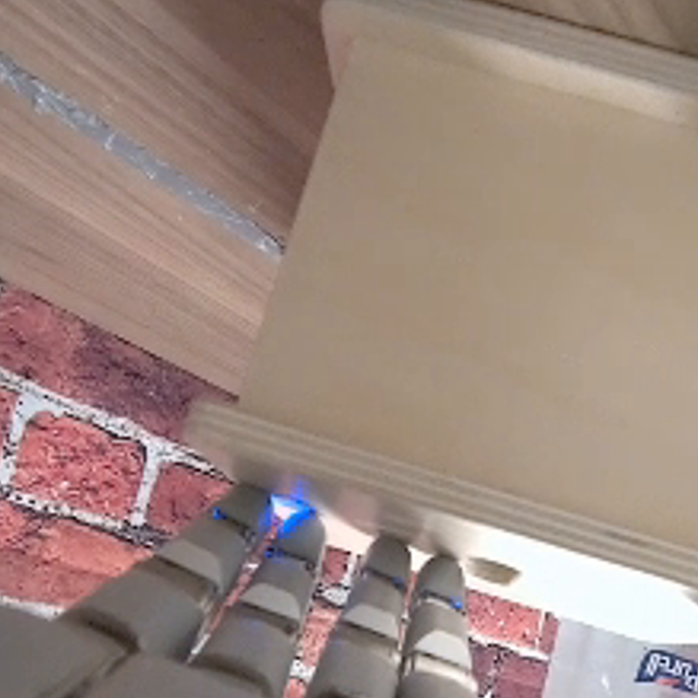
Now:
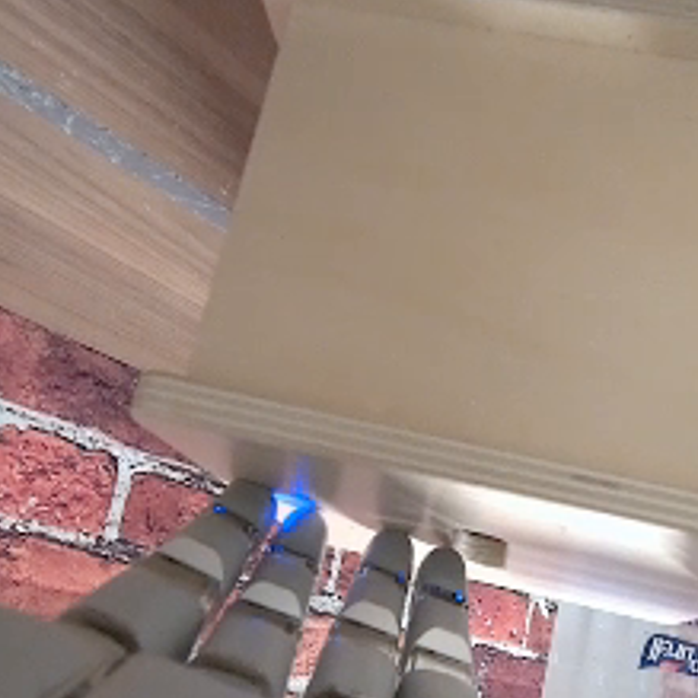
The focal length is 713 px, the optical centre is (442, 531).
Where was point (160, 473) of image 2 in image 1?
[187, 463]
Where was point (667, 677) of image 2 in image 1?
[664, 690]
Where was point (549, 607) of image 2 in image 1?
[555, 618]
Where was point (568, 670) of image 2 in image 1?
[568, 677]
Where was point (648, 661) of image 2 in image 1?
[645, 675]
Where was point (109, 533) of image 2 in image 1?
[136, 519]
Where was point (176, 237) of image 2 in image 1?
[207, 246]
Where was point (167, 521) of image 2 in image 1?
[190, 509]
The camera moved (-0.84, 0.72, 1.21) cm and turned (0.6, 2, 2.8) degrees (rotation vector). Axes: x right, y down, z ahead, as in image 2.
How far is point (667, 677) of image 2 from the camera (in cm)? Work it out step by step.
Same point in image 1: (664, 690)
Lens distortion: small, but non-square pixels can throw off triangulation
Depth: about 35.8 cm
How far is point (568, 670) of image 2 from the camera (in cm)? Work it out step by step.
Same point in image 1: (568, 677)
Lens distortion: small, but non-square pixels can throw off triangulation
Depth: about 36.8 cm
